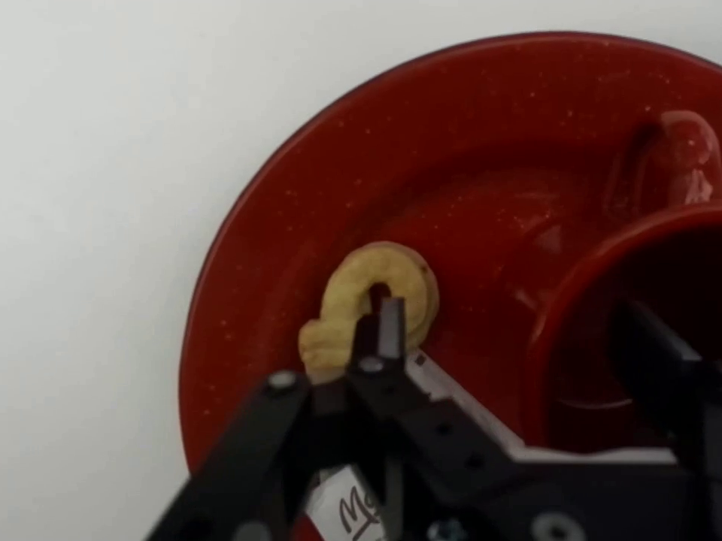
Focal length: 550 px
Who's farther from the camera here, the plate at column 525, row 97 or the white paper tag at column 348, row 503?
Options: the white paper tag | the plate
the white paper tag
How much distance separates the camera from the spot at column 274, row 45?
Options: 0.198 m | 0.073 m | 0.120 m | 0.325 m
0.198 m
Need depth of the spot at column 460, row 412 from the camera.
Options: 0.059 m | 0.100 m
0.100 m
Between the spot at column 594, row 170 and the spot at column 150, row 349, what's closest to the camera?
Options: the spot at column 150, row 349 | the spot at column 594, row 170
the spot at column 594, row 170
Is it the case that the spot at column 165, row 45 is closer to the camera than the spot at column 484, row 71?
Options: Yes | No
No
Distance, the plate at column 525, row 97 to the white paper tag at column 348, row 503?
Options: 0.323 m | 0.161 m
0.161 m
